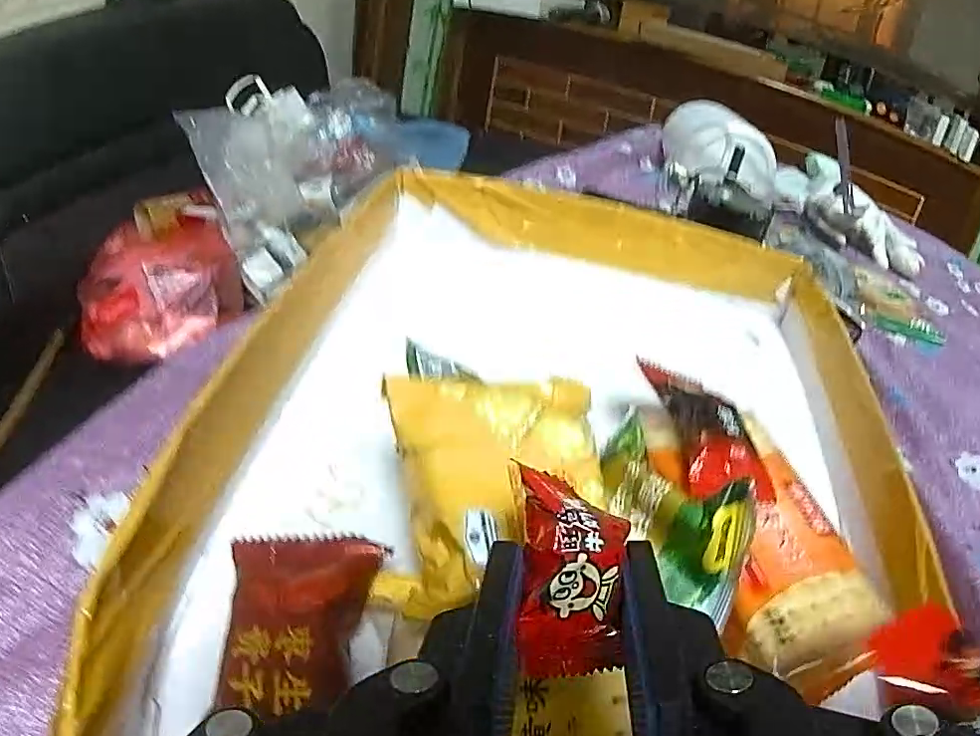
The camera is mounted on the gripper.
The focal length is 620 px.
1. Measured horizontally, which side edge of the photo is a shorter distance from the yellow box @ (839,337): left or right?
right
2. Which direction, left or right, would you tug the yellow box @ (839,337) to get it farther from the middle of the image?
right
